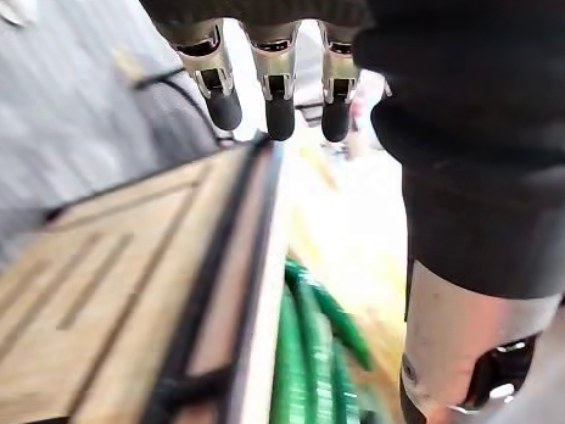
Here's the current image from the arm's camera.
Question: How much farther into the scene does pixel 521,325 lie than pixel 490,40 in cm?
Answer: about 4.1 centimeters

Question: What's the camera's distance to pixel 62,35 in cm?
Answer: about 108.9 centimeters

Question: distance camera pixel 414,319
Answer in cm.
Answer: about 11.4 centimeters

